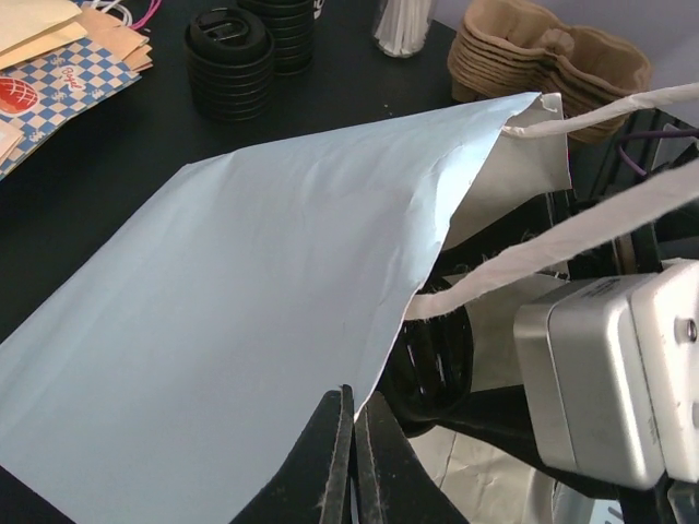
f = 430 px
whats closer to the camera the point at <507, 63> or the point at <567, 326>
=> point at <567, 326>
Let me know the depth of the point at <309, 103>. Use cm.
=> 50.5
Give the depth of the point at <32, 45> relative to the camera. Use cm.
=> 39.5
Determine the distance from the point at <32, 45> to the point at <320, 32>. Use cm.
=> 33.1
